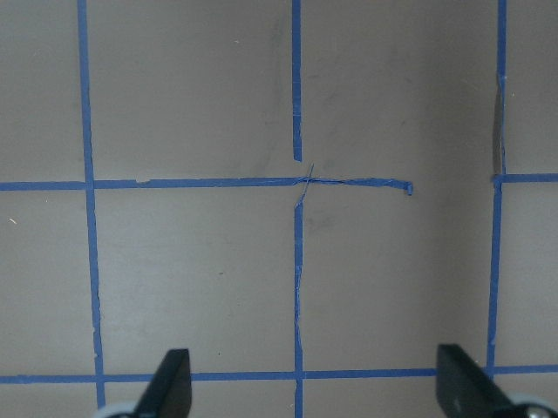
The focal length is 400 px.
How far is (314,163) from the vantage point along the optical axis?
18.81 inches

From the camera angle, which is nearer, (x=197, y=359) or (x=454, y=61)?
(x=454, y=61)

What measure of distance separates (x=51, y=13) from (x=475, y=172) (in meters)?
0.52

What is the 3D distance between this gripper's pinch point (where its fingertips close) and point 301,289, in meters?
0.34

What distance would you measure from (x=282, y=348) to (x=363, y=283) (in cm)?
12.9

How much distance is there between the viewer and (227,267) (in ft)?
1.60

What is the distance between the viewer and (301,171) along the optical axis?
47.9 centimetres

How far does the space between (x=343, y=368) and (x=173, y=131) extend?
0.36m

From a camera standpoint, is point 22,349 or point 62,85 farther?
point 22,349

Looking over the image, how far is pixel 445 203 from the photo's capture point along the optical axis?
0.48 m

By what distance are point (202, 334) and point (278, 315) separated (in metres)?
0.10

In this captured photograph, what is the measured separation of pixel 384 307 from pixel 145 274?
29.5 cm

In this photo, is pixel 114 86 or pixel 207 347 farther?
pixel 207 347

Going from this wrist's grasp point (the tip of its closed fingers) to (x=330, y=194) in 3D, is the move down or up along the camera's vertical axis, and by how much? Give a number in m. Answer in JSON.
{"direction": "up", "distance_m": 0.074}

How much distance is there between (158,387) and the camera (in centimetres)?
11.7

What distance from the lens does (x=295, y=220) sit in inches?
19.07

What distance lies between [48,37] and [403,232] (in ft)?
1.54

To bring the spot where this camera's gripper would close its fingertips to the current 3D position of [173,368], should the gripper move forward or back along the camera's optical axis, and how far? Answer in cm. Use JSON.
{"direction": "back", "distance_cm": 3.2}

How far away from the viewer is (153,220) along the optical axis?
48.2cm

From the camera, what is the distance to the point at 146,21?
0.46 meters

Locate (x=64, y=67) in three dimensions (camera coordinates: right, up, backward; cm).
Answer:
(-25.2, 16.0, -46.1)

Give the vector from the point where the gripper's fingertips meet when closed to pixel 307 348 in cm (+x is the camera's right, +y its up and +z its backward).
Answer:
(1.8, -11.7, -34.1)

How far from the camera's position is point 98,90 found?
18.31 inches

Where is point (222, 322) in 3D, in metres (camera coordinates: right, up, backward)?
(-0.076, -0.143, -0.496)

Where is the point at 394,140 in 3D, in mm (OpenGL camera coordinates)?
(130, 78, -476)
